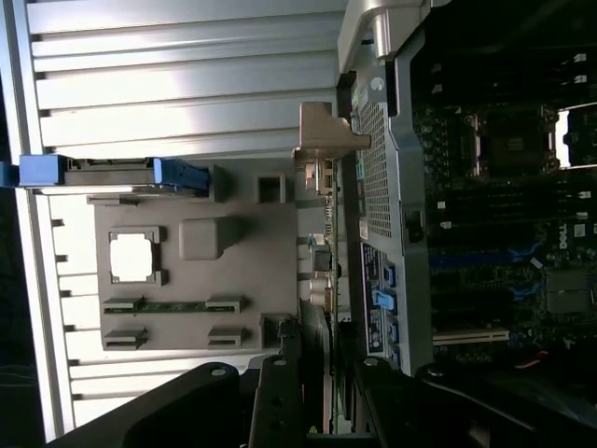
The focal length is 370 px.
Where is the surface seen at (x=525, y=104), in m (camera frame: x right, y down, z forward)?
(0.235, -0.128, 0.374)

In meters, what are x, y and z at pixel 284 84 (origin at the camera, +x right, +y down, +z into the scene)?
(-0.013, -0.155, 0.393)

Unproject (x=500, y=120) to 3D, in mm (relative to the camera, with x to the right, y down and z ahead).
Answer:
(209, -111, 375)

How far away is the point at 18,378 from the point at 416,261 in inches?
62.52

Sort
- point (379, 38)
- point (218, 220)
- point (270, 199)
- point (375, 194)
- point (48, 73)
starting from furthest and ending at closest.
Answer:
point (48, 73), point (270, 199), point (375, 194), point (218, 220), point (379, 38)

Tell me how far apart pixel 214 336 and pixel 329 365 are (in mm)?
276

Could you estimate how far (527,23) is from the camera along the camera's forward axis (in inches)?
12.45

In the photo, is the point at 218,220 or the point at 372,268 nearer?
the point at 218,220

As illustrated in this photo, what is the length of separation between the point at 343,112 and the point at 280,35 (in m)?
0.109

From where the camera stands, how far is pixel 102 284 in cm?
40.1

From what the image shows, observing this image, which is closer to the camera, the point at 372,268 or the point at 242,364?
the point at 372,268

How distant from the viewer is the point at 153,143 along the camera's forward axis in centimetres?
39.9

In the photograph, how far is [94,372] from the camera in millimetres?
416

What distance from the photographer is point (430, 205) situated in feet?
1.248

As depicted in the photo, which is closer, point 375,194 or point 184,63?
point 375,194

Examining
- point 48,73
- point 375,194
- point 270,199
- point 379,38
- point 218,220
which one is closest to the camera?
point 379,38

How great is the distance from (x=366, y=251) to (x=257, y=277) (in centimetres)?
12.0

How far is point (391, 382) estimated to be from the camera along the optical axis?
0.318 ft

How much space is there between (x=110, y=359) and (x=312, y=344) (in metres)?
0.368

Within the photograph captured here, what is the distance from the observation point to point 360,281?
1.284 ft

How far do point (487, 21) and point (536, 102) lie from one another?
115mm

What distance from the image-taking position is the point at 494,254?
0.383 metres

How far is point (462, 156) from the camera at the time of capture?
0.377m
